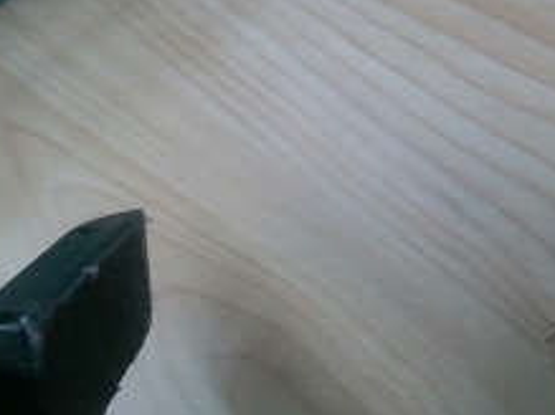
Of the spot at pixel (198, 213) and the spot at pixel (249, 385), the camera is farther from the spot at pixel (198, 213).
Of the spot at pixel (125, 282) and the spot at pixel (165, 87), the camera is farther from the spot at pixel (165, 87).
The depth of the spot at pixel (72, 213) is 144 millimeters.
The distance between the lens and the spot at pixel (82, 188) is 147 millimeters.
